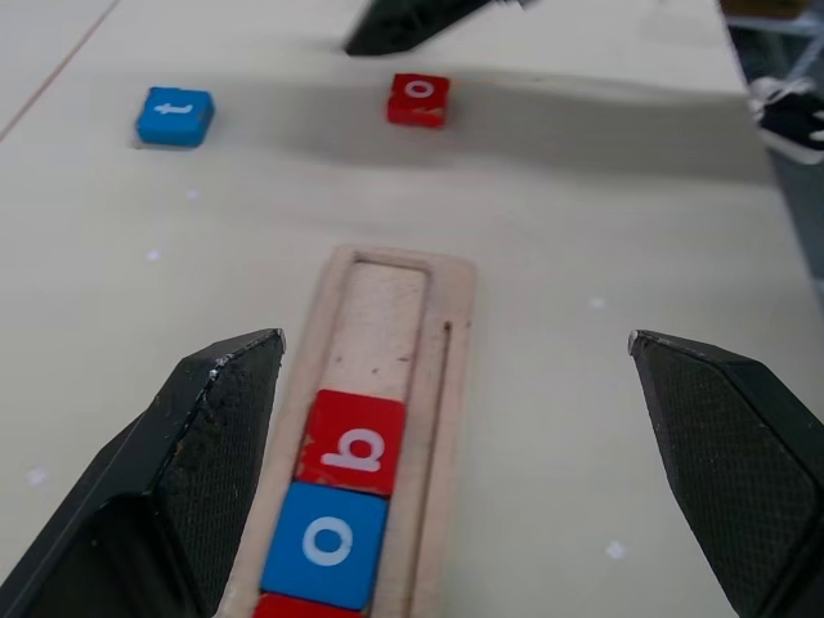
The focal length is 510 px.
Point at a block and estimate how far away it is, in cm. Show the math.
Location: (350, 451)
Edge pixels: (305, 433), (399, 450)
Span in the image = sqrt((399 - 305)^2 + (450 - 433)^2) = 96 px
Real span: about 3.0 cm
Depth = focal length * real span / span in the image = 510 * 3.0 / 96 = 15.9 cm
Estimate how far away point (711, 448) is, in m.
0.08
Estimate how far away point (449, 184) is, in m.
0.24
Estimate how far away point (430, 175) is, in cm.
24.0
